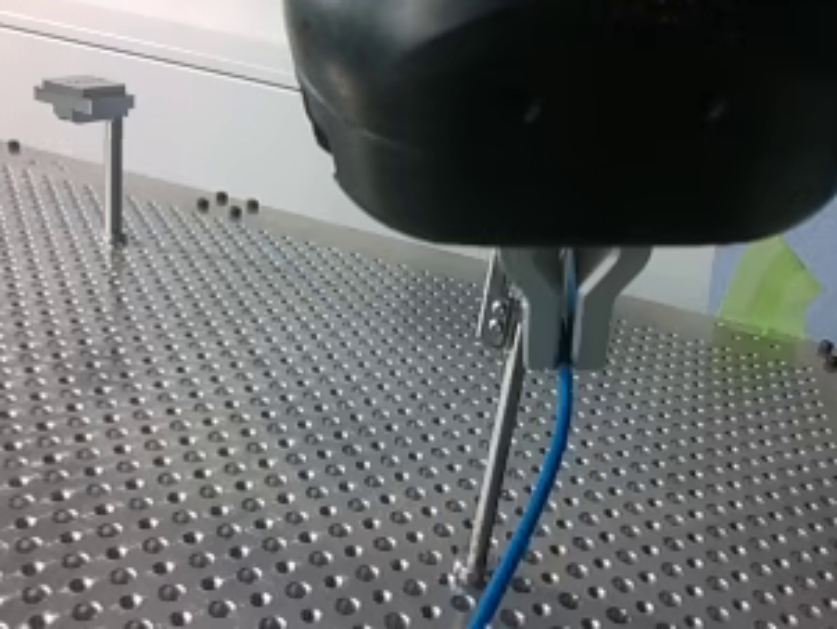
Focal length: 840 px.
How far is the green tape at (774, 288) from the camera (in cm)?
69.5
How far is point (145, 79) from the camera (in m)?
1.238
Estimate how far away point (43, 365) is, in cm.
43.9
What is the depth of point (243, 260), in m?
0.626
